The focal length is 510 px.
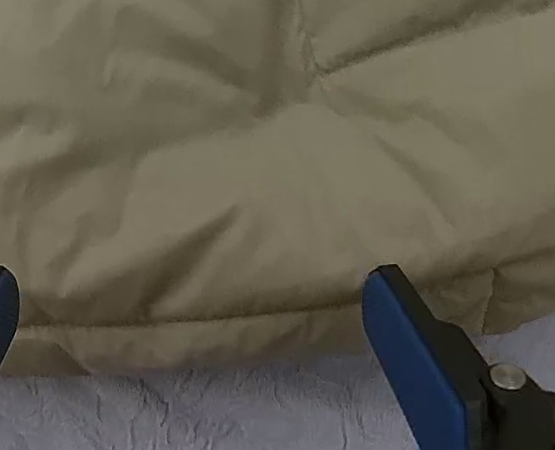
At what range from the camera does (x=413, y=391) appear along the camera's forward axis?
0.085 metres

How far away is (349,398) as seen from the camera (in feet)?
0.633

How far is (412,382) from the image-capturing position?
0.086m

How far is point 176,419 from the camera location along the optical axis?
0.648 ft

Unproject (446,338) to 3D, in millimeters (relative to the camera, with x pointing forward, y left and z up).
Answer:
(85, -30, -20)

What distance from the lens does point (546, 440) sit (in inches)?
2.35

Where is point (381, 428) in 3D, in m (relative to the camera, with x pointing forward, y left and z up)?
(0.197, -0.045, -0.084)

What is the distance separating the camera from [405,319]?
9.2 centimetres

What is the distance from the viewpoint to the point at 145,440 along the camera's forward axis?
0.662ft

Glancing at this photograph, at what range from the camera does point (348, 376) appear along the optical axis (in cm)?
19.1

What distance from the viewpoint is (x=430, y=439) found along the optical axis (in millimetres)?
76

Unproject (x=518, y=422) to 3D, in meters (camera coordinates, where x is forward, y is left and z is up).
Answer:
(0.064, -0.035, -0.029)
